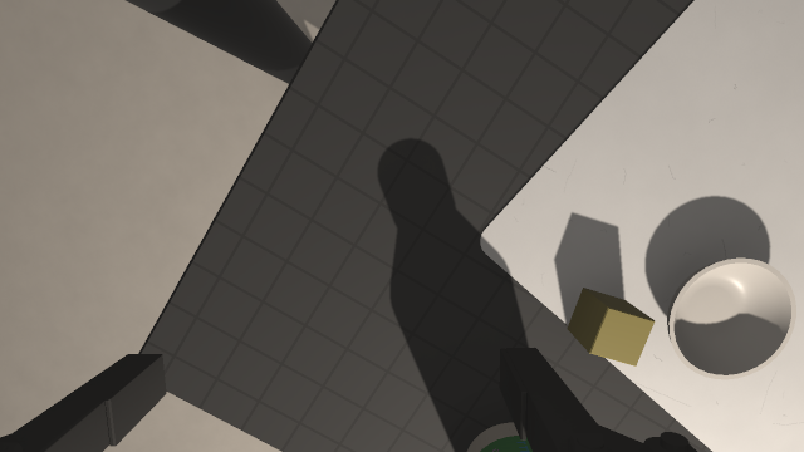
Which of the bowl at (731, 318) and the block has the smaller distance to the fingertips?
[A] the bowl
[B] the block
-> B
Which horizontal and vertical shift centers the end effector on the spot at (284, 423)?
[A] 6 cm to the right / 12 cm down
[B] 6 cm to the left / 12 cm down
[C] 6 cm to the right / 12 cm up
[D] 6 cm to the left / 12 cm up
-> B
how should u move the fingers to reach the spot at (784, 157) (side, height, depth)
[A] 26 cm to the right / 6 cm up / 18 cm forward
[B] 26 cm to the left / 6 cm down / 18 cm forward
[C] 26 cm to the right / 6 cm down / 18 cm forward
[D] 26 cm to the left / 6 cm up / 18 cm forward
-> A
